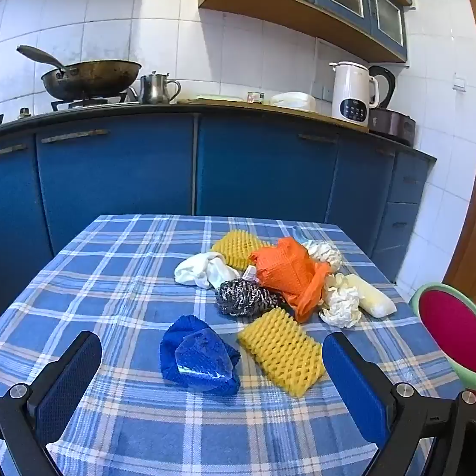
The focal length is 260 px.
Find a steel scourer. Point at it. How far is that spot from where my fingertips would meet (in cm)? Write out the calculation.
Where the fingertips would meet: pixel (213, 325), depth ~ 13.1 cm
Steel scourer: pixel (246, 298), depth ~ 26.8 cm
Forward = object depth - fingertip depth = 26.8 - 13.1 = 13.7 cm
Right of the fingertips ~ 3.3 cm
Down from the fingertips ~ 0.8 cm
Total distance = sqrt(forward**2 + right**2 + down**2) = sqrt(13.7**2 + 3.3**2 + 0.8**2) = 14.1 cm
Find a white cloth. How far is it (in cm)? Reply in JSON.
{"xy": [205, 268], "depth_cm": 32.3}
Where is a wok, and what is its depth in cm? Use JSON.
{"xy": [91, 78], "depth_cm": 53.5}
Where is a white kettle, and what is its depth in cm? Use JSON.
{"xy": [350, 93], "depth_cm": 79.5}
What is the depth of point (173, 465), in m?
0.14
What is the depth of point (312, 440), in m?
0.16
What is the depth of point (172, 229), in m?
0.49
